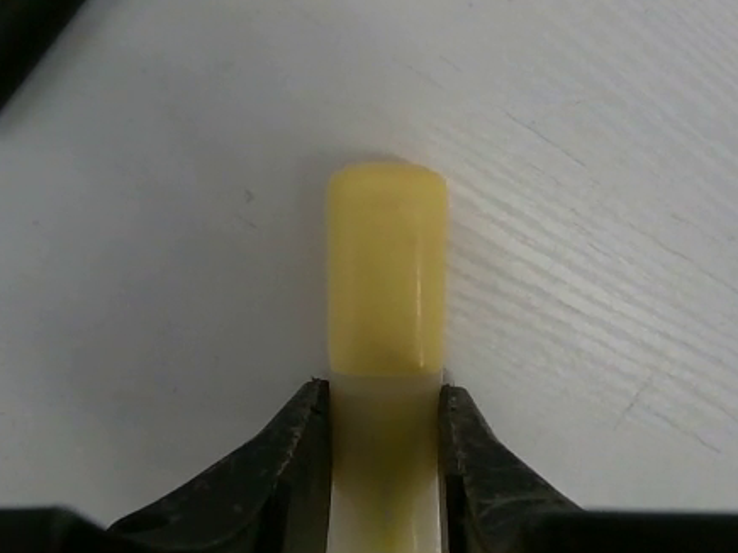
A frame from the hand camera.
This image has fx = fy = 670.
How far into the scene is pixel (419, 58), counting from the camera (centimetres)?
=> Approx. 13.9 cm
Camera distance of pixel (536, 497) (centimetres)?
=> Approx. 8.1 cm
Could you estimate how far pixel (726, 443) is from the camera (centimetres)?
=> Approx. 15.3 cm
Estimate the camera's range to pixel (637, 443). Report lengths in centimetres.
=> Approx. 15.3 cm
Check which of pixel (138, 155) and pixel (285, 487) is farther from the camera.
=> Pixel (138, 155)
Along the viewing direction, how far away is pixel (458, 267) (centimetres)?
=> Approx. 14.5 cm
